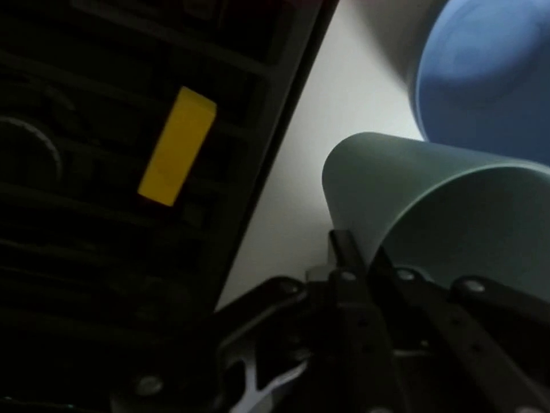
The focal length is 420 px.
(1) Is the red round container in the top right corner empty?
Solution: The round container in the top right corner is blue, not red, and no contents are visible in the part you can see.
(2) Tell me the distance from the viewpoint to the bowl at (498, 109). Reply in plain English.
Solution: The distance between the lens and the bowl at (498, 109) is 35.6 centimeters.
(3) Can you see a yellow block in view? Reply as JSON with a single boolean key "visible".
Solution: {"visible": true}
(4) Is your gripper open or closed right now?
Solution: Closed, on the cup's rim
